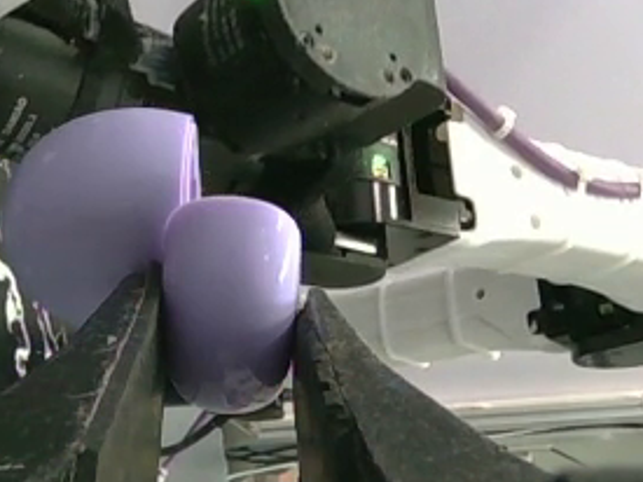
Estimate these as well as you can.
**Question:** How far should the jaws open to grab the purple earbud near column 232, row 249? Tell me briefly.
**Answer:** Probably around 19mm.

**Question:** Before I go further, how long is the purple earbud near column 232, row 249? Answer in a sentence.
**Answer:** I'd guess 32mm.

